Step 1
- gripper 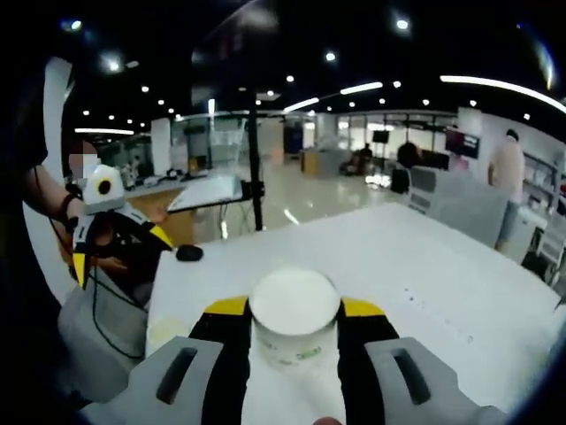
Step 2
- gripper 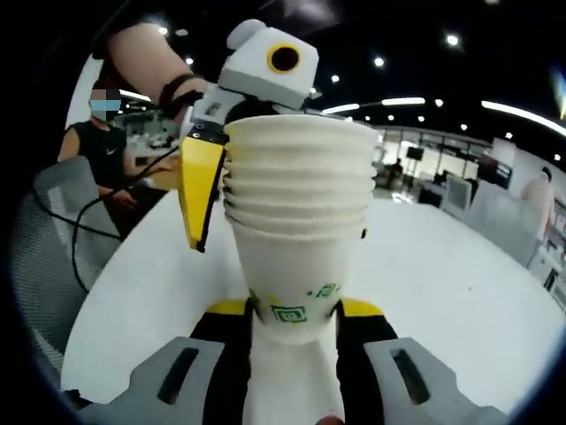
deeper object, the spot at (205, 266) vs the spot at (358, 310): The spot at (205, 266)
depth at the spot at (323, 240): 6.9 cm
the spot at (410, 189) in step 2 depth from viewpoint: 458.2 cm
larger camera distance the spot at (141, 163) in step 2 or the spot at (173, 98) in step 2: The spot at (141, 163) in step 2
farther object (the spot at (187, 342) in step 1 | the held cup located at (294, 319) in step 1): The held cup located at (294, 319) in step 1
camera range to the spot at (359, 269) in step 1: 48.5 cm
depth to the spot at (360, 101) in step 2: 462.9 cm
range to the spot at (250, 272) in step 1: 48.3 cm
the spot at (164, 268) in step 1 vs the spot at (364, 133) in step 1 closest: The spot at (164, 268) in step 1
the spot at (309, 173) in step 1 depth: 546.7 cm
